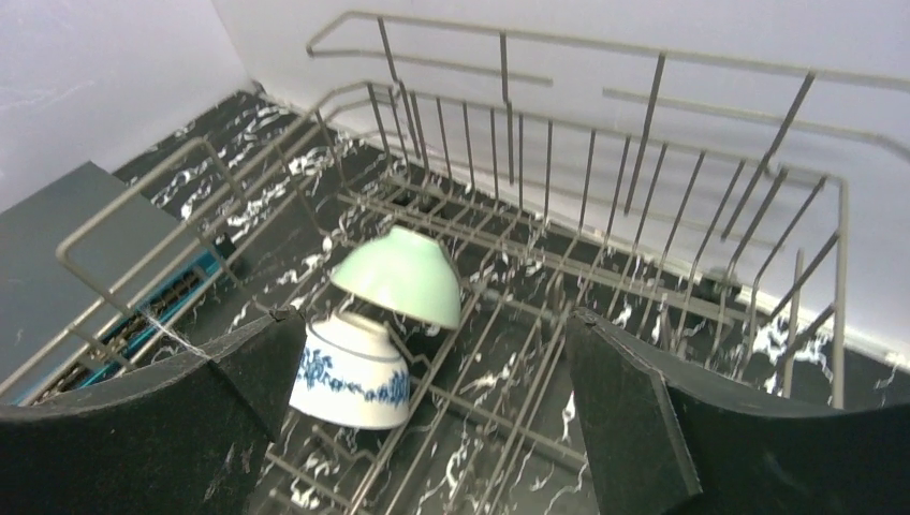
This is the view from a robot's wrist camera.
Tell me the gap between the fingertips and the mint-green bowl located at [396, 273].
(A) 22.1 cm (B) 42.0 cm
A

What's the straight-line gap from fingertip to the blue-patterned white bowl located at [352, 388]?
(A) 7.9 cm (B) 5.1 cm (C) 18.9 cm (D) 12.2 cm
C

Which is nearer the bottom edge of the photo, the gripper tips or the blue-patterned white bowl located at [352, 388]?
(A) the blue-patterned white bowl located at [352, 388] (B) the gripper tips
A

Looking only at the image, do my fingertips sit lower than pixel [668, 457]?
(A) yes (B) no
B

